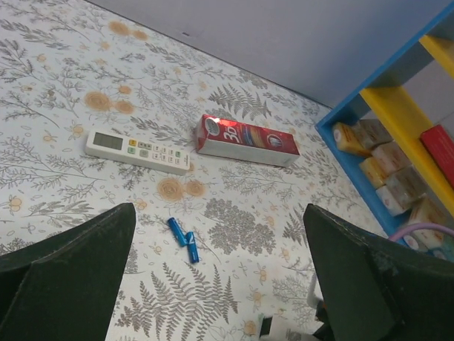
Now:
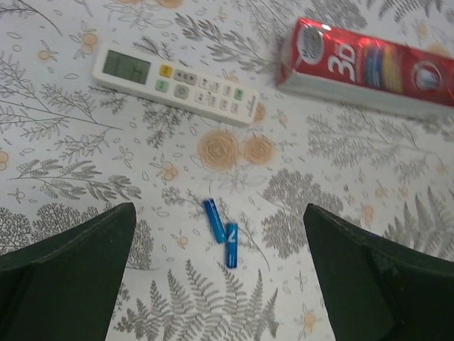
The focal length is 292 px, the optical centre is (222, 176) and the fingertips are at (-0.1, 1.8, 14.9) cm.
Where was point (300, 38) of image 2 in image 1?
[206, 124]
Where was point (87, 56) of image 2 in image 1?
[77, 139]
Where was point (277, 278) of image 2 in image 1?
[227, 268]
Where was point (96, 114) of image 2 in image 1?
[86, 171]
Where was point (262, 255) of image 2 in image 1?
[213, 253]
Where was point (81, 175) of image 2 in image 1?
[78, 210]
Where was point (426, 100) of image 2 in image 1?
[278, 151]
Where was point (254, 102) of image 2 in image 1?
[188, 158]
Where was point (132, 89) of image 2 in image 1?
[113, 153]
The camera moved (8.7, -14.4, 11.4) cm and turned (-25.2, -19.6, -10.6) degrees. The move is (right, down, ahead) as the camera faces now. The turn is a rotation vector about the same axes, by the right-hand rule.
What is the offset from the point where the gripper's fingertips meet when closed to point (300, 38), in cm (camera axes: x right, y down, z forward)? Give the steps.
In image 1: (206, 124)
Lens distortion: small
With the camera's turn undone = (206, 124) rotated by (25.2, 19.6, 10.6) degrees = (345, -31)
Parallax in y = -31 - 38 = -69 px
Pixels from centre = -31 - 176 = -207 px
Depth = (focal length × move down - pixels from centre × move ahead) / parallax = (292 × (-14.4) - (-207) × 11.4) / (-69) = (-4204.8 - (-2359.8)) / (-69) = -1845 / (-69) = 26.7 cm
Right of the camera ≈ 7.2 cm
Down from the camera ≈ -12.8 cm
From the fingertips = (right, down, depth) - fingertips = (7.2, -12.8, 26.7) - (-0.1, 1.8, 14.9) = (7.3, -14.6, 11.8) cm
Between the fingers? no
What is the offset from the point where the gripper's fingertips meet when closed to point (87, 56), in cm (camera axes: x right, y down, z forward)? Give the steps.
In image 1: (77, 139)
Lens distortion: small
With the camera's turn undone = (77, 139) rotated by (25.2, 19.6, 10.6) degrees = (195, -18)
Parallax in x = 195 - 87 = 108 px
Pixels from centre = 195 - 222 = -27 px
Depth = (focal length × move right - pixels from centre × move ahead) / parallax = (292 × 8.7 - (-27) × 11.4) / 108 = (2540.4 - (-307.8)) / 108 = 2848.2 / 108 = 26.4 cm
Right of the camera ≈ -12.4 cm
Down from the camera ≈ -10.9 cm
From the fingertips = (right, down, depth) - fingertips = (-12.4, -10.9, 26.4) - (-0.1, 1.8, 14.9) = (-12.3, -12.7, 11.5) cm
Between the fingers? no
